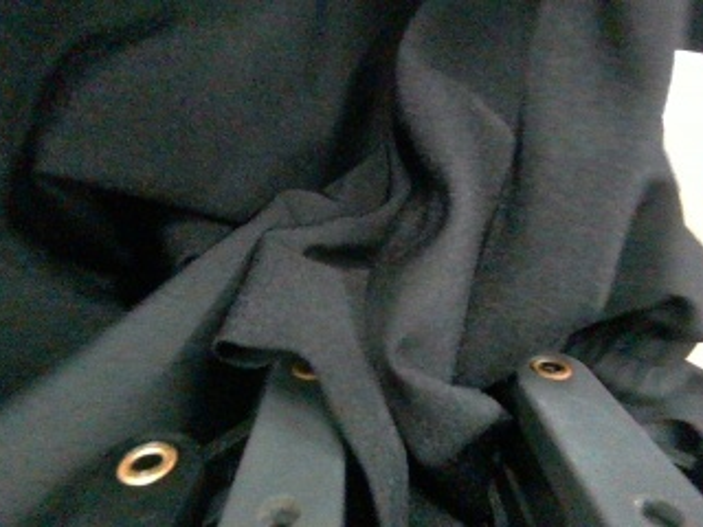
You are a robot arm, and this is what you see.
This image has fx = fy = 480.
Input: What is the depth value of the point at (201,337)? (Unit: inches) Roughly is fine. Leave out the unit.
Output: 3
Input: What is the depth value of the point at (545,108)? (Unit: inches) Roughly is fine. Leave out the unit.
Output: 3
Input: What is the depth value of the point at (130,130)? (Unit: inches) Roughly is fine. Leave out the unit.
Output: 5
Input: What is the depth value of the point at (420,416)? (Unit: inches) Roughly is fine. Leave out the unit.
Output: 3
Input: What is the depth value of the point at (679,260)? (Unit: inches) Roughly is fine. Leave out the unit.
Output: 3
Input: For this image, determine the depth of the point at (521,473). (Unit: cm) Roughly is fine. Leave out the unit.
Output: 7
